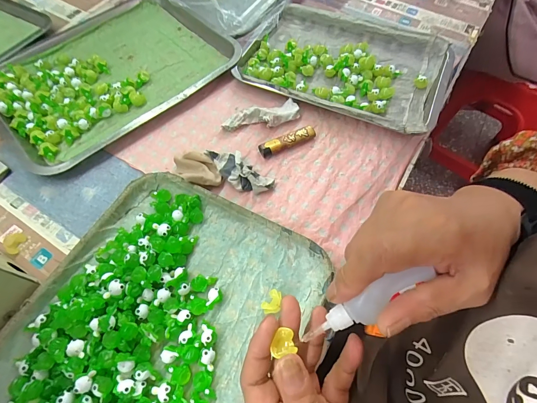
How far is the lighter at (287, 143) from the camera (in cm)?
41.4
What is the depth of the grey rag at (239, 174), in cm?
38.9
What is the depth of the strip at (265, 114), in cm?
43.4
